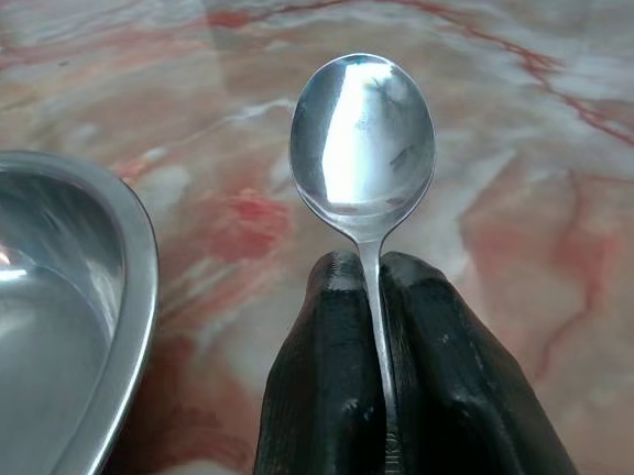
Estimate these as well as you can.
(1) Compute the depth of the spot at (166, 232) in camera coordinates.
Solution: 0.181 m
(2) How much distance separates the camera from the spoon at pixel (361, 139)?
Solution: 0.122 m
(3) Between the spot at (84, 353) and the spot at (437, 45), how much farther out is the latter?
Solution: 0.153 m
(4) Estimate the camera's range to the spot at (218, 337).
Solution: 0.140 m
(5) What is the distance between the spoon at pixel (361, 139) and the spot at (166, 232), measured point to point?
Solution: 0.098 m
(6) the camera and the spot at (122, 35) less than 0.16 m apart?
Solution: No
(7) Of the spot at (215, 210) and the spot at (105, 121), which lies nearer to the camera?
Solution: The spot at (215, 210)
(8) Any idea how far the spot at (218, 337) is from the spot at (437, 45)?
Solution: 0.241 m
